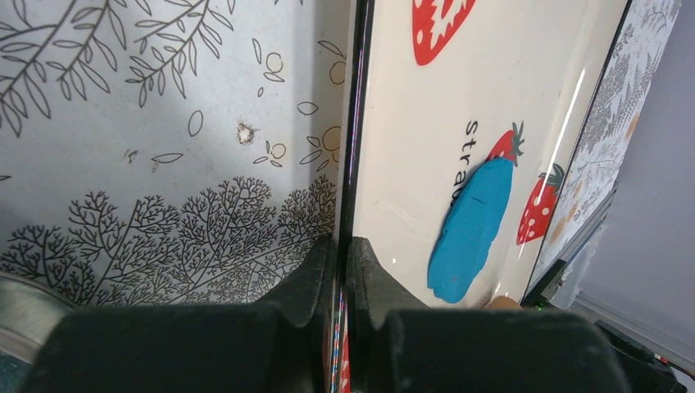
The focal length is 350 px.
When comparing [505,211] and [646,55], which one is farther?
[646,55]

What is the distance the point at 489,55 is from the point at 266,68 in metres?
0.13

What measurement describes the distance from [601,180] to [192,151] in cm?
57.6

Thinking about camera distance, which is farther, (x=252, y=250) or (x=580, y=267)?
(x=580, y=267)

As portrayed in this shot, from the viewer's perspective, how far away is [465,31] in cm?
16.1

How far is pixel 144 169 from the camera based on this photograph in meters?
0.10

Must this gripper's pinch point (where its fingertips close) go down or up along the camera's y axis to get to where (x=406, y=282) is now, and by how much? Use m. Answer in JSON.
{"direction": "down", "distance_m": 0.031}

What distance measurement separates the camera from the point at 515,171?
0.865 ft

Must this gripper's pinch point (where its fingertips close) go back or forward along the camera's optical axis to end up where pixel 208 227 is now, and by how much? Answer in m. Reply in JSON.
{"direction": "back", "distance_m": 0.035}

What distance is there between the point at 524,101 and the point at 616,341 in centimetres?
32.7

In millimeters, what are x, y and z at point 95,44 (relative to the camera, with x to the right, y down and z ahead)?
(-57, -35, 78)

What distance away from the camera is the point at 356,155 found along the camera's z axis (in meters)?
0.14

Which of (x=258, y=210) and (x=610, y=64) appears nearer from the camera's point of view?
(x=258, y=210)

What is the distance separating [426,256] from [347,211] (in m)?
0.09

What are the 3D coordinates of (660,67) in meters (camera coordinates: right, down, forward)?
(0.436, -0.186, 0.488)

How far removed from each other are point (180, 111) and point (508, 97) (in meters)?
0.19

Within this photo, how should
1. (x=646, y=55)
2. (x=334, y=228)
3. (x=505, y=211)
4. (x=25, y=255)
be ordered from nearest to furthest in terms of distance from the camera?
(x=25, y=255) < (x=334, y=228) < (x=505, y=211) < (x=646, y=55)

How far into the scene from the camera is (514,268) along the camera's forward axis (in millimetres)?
355

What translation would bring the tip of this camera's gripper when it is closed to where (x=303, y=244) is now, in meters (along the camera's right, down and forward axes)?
(-0.017, 0.000, -0.003)

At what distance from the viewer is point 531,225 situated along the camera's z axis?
34.1 cm

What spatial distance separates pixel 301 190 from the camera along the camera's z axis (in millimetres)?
134

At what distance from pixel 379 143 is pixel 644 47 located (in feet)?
1.37

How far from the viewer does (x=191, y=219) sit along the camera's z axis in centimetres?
10.9

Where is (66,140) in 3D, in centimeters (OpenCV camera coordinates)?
(-6.6, -1.4, 8.1)

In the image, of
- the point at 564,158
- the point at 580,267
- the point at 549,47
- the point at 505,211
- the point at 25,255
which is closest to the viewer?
the point at 25,255

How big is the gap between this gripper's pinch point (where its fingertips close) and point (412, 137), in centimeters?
6.0

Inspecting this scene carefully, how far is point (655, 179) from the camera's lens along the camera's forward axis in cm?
56.0
